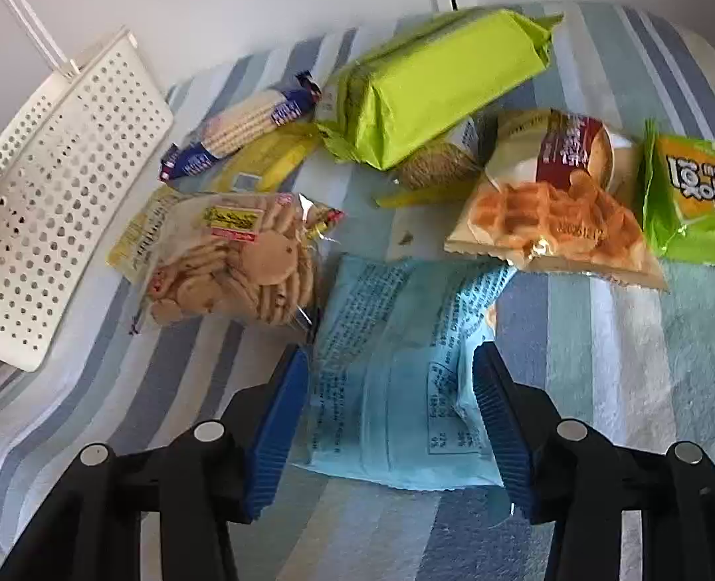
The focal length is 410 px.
**is the spot at pixel <234, 225> further away than 10 centimetres from cam
Answer in JSON.**
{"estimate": true}

**Which sits closer to the camera, the green-and-orange packet at <714, 209> or the spot at pixel <145, 211>, in this frame? Answer in JSON.**
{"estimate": "green-and-orange packet at <714, 209>"}

**Estimate the camera's range to the spot at pixel <513, 38>. Answer in centimeters. Answer in JSON.**
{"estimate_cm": 16.2}

**depth of the waffle bag at <550, 215>
Answer in centimeters. Answer in JSON.**
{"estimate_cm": 12.8}

